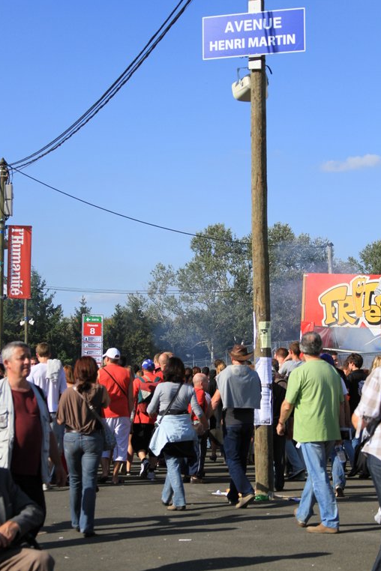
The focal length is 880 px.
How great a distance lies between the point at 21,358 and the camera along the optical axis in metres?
6.41

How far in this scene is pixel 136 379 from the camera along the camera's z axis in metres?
14.6

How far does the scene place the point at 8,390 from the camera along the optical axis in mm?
6479

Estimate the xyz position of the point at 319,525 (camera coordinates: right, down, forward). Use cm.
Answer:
(127, 237, 864)

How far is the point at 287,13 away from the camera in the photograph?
1100 cm

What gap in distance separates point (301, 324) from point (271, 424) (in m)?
15.9

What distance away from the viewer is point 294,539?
8.25 m

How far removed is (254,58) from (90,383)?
16.3 feet

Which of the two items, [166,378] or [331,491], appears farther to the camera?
[166,378]

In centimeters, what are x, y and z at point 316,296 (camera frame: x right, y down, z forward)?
(404, 35, 2801)

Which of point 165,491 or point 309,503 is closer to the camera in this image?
point 309,503

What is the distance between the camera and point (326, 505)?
27.7 ft

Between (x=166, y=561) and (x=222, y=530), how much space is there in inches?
57.9

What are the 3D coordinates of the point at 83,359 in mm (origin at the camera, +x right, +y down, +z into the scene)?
(-1117, 772, 9162)

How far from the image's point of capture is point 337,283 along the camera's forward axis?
91.9 feet

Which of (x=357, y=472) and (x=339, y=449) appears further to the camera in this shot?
(x=357, y=472)

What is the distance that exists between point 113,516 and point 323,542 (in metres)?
2.87

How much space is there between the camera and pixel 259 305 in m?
11.1

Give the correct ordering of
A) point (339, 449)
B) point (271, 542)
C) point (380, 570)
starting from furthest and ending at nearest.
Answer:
point (339, 449), point (271, 542), point (380, 570)

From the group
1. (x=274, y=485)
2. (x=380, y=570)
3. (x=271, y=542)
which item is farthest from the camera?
(x=274, y=485)

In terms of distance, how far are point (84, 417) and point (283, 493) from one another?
160 inches

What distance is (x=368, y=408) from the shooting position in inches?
214

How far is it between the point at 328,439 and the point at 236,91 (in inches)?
205
